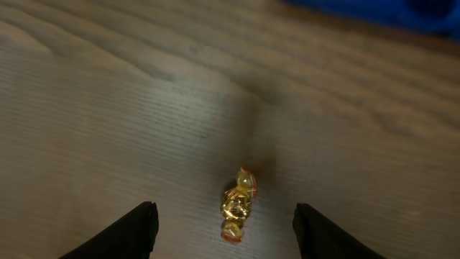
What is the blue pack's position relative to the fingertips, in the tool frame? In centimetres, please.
Should be 11.6 cm right, 6.8 cm up and 8.2 cm forward.

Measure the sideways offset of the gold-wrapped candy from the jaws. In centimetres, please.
0.7 cm right, roughly.

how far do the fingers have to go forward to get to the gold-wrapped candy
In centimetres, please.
Looks like 5.1 cm.

